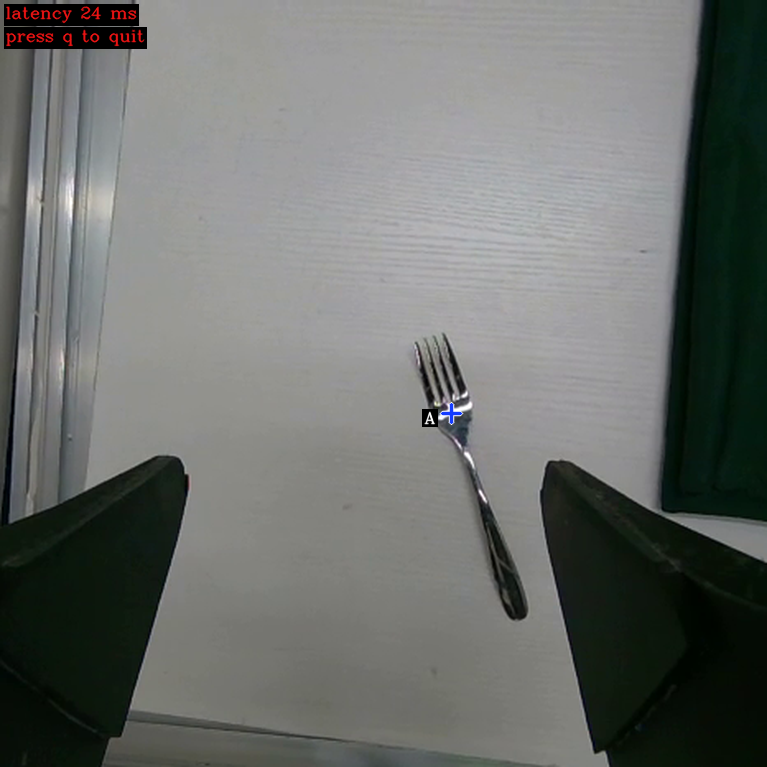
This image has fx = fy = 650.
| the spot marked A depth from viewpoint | 14.2 inches. |
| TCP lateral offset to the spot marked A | Right 1.7 inches. |
